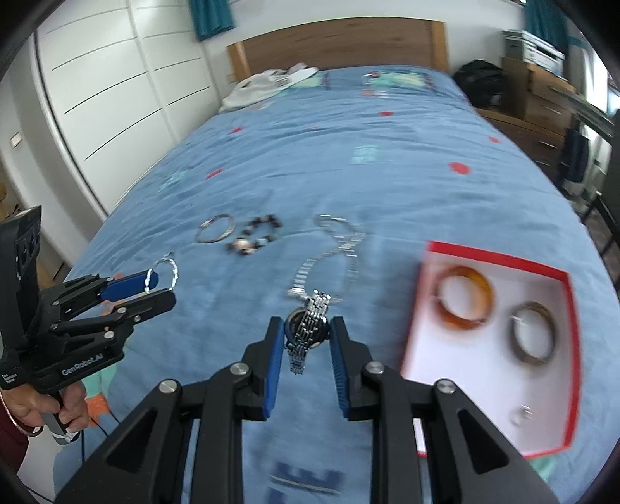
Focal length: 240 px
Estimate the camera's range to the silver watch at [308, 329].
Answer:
4 inches
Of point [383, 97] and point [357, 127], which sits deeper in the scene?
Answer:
point [383, 97]
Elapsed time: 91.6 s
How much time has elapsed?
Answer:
91.6 seconds
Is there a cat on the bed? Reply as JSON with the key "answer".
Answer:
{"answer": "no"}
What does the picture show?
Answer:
A gripper holds a silver watch over a blue bed with jewellery on it and a red-edged white box, while a hand at the left holds another gripper with a ring-shaped item.
